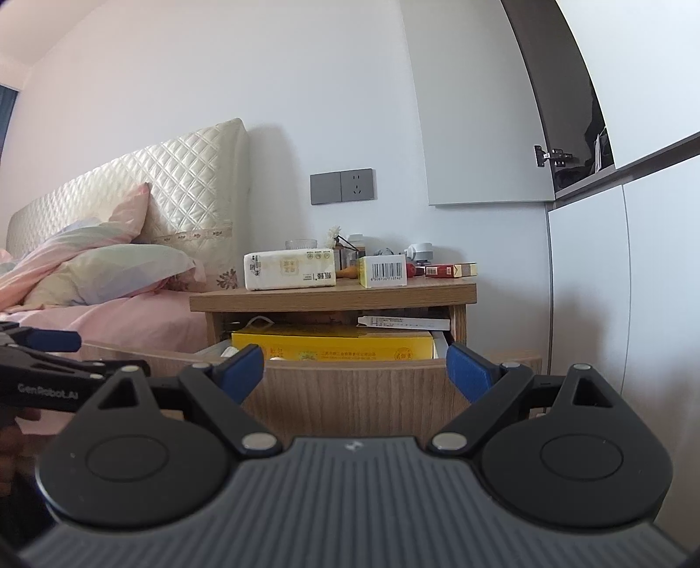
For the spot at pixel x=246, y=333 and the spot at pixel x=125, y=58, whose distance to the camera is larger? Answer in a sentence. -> Comparing the spot at pixel x=125, y=58 and the spot at pixel x=246, y=333, the more distant object is the spot at pixel x=125, y=58.
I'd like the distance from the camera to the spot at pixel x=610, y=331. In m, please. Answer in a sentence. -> Looking through the camera, the spot at pixel x=610, y=331 is about 0.45 metres away.
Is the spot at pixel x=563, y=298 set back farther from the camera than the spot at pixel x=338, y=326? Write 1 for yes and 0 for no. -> 1
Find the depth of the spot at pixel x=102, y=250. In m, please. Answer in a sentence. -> The distance from the camera to the spot at pixel x=102, y=250 is 0.49 metres.
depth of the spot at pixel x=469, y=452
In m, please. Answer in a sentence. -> The distance from the camera to the spot at pixel x=469, y=452 is 0.05 metres.
